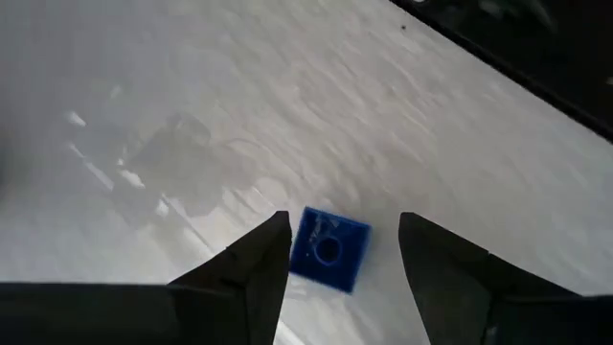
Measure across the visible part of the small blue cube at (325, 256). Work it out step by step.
Real size ≈ 3.0 cm
Endpoints: (318, 281), (338, 217)
Apparent size = sqrt((338 - 318)^2 + (281 - 217)^2) = 67 px
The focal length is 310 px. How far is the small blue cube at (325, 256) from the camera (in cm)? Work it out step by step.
Depth = focal length * real size / apparent size = 310 * 3.0 / 67 = 13.9 cm
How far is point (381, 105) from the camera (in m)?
0.17
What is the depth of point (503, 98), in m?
0.16
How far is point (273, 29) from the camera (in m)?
0.19
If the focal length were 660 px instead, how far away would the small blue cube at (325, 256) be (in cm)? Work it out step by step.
Depth = focal length * real size / apparent size = 660 * 3.0 / 67 = 29.6 cm
